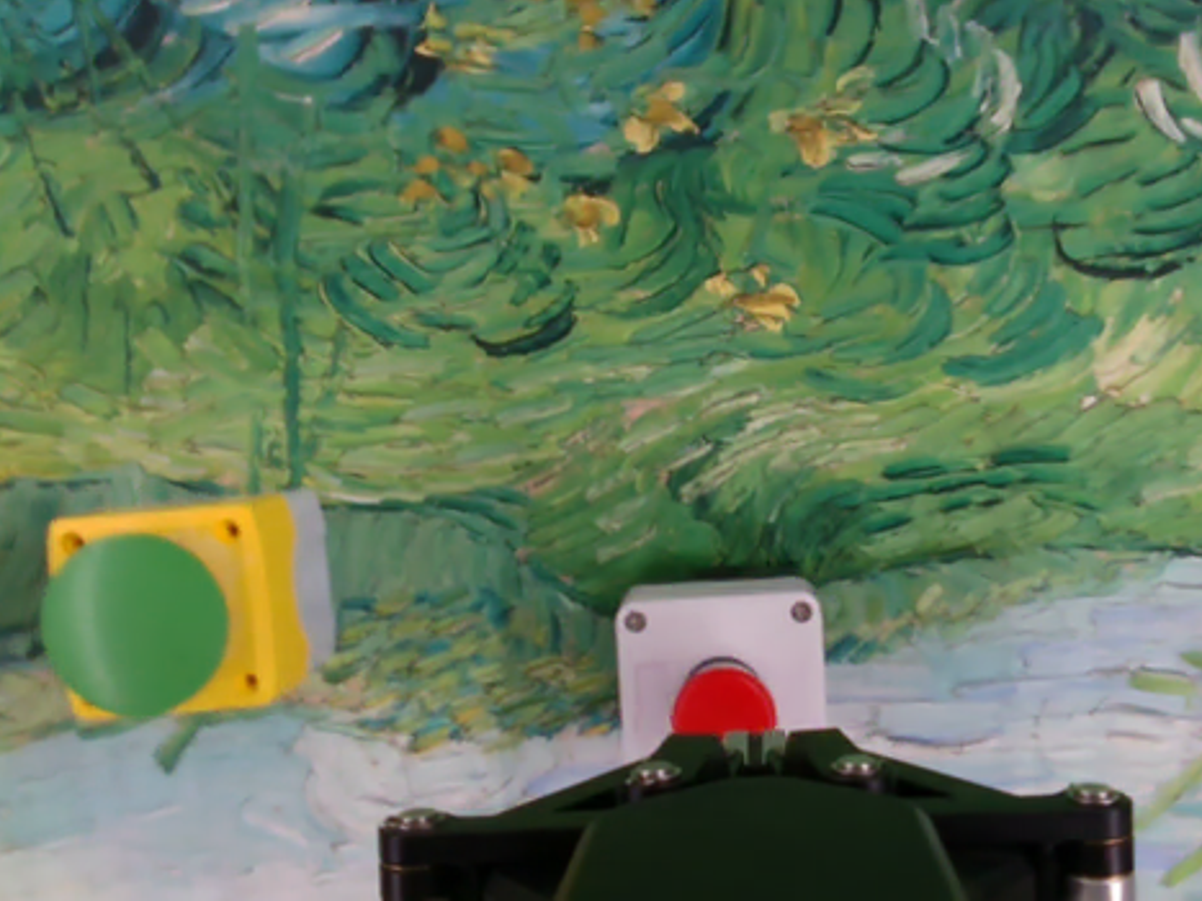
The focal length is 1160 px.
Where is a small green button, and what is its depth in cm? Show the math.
Pixel: (132, 613)
Edge pixels: (70, 559), (200, 689)
Size in the image = sqrt((200 - 70)^2 + (689 - 559)^2) = 184 px
Actual size ≈ 5.9 cm
Depth = focal length * actual size / size in the image = 1160 * 5.9 / 184 = 37.2 cm
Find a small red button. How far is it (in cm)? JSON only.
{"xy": [721, 706], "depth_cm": 35.7}
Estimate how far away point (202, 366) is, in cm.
46.1
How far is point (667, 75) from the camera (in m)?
0.459
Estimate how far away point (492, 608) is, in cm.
47.3
